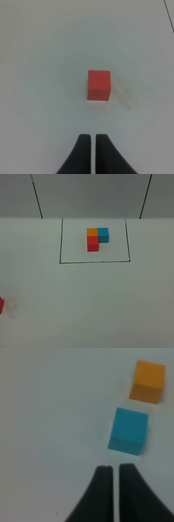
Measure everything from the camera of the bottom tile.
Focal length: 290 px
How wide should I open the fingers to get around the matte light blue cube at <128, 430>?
0.041 m

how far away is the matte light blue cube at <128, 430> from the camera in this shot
0.347 m

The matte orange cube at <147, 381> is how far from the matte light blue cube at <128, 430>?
0.076 m

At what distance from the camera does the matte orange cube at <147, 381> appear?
0.384 m

